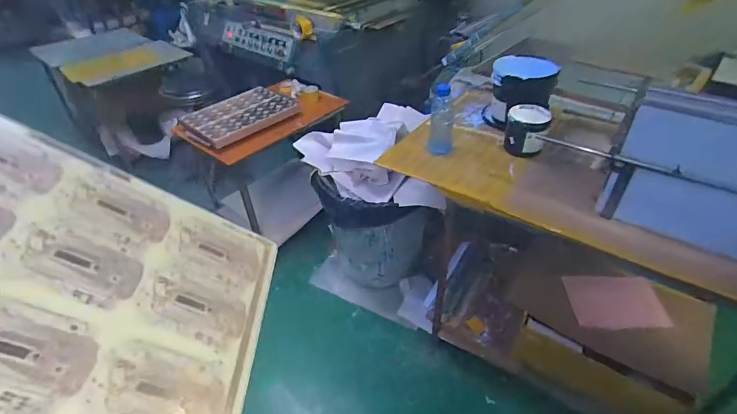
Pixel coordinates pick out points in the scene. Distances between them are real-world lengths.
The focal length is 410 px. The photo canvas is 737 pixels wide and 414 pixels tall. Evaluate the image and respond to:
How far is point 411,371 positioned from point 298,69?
4.759 feet

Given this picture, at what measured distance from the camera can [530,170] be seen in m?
1.148

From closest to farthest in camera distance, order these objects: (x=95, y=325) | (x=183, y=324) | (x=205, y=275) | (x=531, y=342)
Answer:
(x=95, y=325) < (x=183, y=324) < (x=205, y=275) < (x=531, y=342)

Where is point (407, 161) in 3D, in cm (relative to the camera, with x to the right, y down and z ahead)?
(12.3, -14.1, 129.6)

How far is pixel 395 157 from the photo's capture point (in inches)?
51.59

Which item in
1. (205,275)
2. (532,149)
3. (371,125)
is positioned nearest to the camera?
(205,275)

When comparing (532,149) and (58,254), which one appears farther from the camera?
(532,149)

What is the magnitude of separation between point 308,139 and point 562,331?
45.45 inches

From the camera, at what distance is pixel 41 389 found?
22.1 centimetres

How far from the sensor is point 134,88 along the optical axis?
7.795 ft

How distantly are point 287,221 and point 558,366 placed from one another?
1.229m

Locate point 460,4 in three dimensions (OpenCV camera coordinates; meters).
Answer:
(0.485, -1.070, 2.187)

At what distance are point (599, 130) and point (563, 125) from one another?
0.326m

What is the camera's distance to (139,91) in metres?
2.390

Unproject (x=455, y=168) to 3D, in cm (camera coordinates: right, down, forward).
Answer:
(25.8, -11.4, 122.4)

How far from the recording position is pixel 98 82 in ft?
7.363

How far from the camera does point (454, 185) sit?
120.2 cm

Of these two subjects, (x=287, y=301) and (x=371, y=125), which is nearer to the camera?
(x=371, y=125)

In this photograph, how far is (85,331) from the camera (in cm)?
25.1

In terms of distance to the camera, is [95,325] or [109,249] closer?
[95,325]

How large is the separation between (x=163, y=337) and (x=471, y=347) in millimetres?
1335

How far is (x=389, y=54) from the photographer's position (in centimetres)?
190.7

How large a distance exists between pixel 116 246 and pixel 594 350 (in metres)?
1.333
